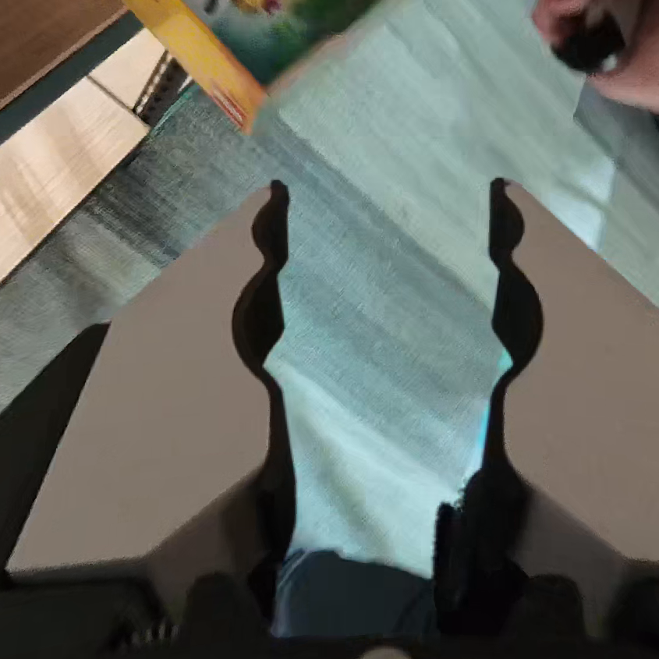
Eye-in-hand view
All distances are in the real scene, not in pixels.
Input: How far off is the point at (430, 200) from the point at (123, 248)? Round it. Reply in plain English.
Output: The point at (123, 248) and the point at (430, 200) are 0.8m apart.
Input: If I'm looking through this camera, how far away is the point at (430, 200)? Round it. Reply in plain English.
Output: Along the camera's viewing axis, the point at (430, 200) is 1.5m out.
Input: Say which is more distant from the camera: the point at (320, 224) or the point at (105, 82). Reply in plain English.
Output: Between the point at (320, 224) and the point at (105, 82), the object deeper in the scene is the point at (320, 224).
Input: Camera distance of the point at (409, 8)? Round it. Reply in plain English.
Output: From the lens, the point at (409, 8) is about 1.7m away.
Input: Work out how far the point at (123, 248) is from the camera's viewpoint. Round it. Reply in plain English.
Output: The estimated depth of the point at (123, 248) from the camera is 1.1m.
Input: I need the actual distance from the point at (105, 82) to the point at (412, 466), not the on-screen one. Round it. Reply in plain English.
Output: The real-world distance between the point at (105, 82) and the point at (412, 466) is approximately 0.9m.
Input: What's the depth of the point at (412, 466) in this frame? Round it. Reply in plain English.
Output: The depth of the point at (412, 466) is 1.3m.
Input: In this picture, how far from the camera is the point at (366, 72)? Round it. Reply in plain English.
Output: From the look of it, the point at (366, 72) is 1.5m from the camera.
